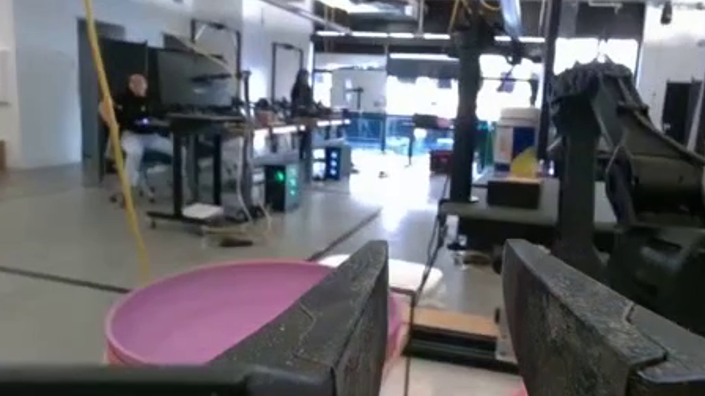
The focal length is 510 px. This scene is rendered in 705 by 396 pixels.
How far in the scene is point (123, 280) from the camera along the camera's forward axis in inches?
122.70

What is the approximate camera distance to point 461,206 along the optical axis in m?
1.040

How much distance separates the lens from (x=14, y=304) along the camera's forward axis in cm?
278.0

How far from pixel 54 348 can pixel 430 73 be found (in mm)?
4083

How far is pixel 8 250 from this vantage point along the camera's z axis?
355.8 centimetres

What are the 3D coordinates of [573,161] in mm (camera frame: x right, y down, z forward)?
(290, -49, 641)

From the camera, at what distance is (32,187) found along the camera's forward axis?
17.329 ft

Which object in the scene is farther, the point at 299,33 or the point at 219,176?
the point at 299,33

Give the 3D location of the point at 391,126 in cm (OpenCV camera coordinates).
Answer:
(41.6, -75.3, 532.0)

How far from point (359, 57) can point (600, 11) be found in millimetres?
2584

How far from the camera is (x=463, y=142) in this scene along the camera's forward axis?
1.066 m

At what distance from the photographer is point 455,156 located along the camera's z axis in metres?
1.079

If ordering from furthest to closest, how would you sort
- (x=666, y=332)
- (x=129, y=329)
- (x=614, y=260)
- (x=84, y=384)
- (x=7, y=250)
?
1. (x=7, y=250)
2. (x=614, y=260)
3. (x=129, y=329)
4. (x=666, y=332)
5. (x=84, y=384)

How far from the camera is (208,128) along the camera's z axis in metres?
3.931

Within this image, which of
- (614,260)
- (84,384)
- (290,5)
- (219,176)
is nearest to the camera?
(84,384)

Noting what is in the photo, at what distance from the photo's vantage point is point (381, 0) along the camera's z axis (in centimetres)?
539.0

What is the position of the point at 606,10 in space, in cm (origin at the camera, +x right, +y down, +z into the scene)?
(265.9, -197.0, 501.3)

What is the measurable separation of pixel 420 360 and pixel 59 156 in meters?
6.108

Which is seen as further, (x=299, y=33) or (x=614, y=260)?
(x=299, y=33)

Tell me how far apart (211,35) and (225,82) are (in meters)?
1.169

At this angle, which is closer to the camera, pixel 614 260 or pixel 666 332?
pixel 666 332

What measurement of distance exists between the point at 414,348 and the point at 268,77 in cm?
506.1

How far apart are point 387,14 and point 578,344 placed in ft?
18.726
